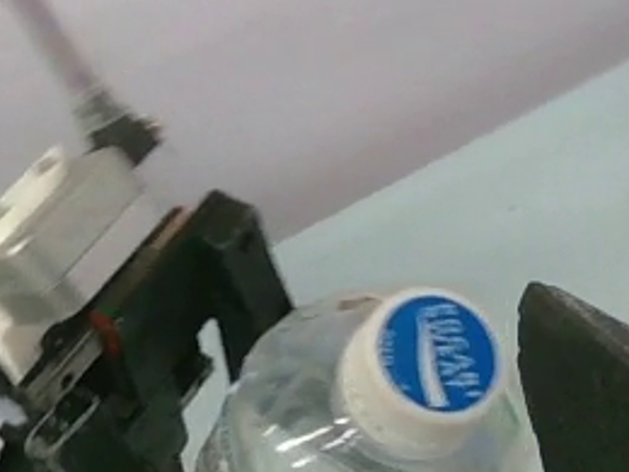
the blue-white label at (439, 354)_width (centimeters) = 2.6
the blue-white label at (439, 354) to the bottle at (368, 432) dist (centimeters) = 2.3
